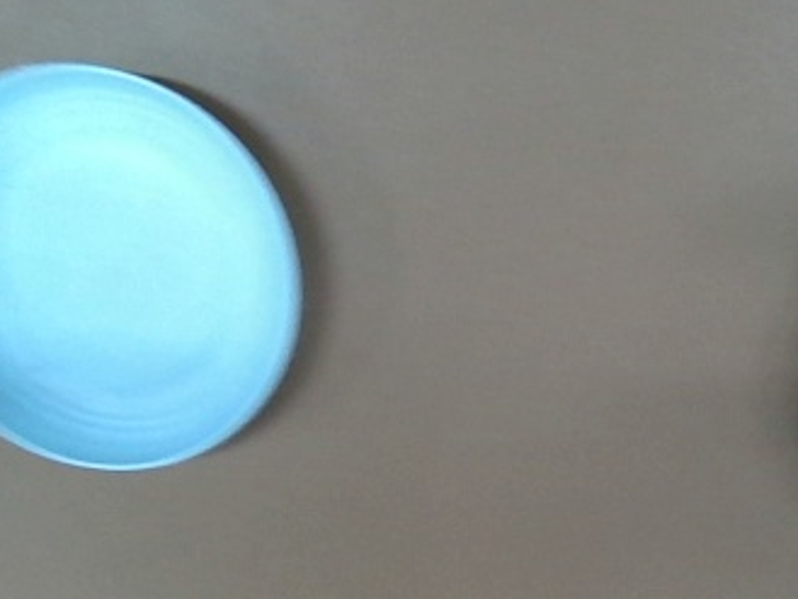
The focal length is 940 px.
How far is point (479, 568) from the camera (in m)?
0.513
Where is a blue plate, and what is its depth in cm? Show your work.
Position in the image: (93, 270)
Endpoints: (93, 66), (93, 466)
Span in pixels = 466 - 66 = 400 px
Actual span ~ 19.5 cm
Depth = focal length * actual span / span in pixels = 940 * 19.5 / 400 = 45.8 cm
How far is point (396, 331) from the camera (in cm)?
47.6
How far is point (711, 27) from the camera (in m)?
0.432
